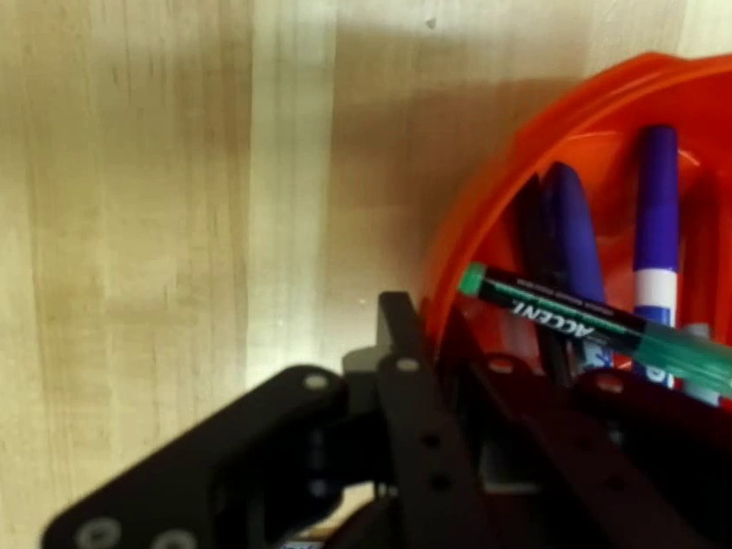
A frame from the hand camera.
The estimated distance from the spot at pixel <657, 258> to the green-capped marker at <556, 315> is 3.4 centimetres.
The distance from the spot at pixel <68, 482> to the spot at pixel <102, 57> is 16.7 centimetres.
The green-capped marker at <556, 315> appears at a camera distance of 16.5 centimetres.
distance from the spot at pixel <281, 139> to the spot at pixel <570, 287> is roughly 10.2 centimetres
The spot at pixel <33, 451> has a depth from the camera of 24.6 centimetres.
The distance between the lens and the spot at pixel <657, 258> is 17.7 centimetres.
The image puts the spot at pixel <102, 57> at a depth of 20.2 centimetres.
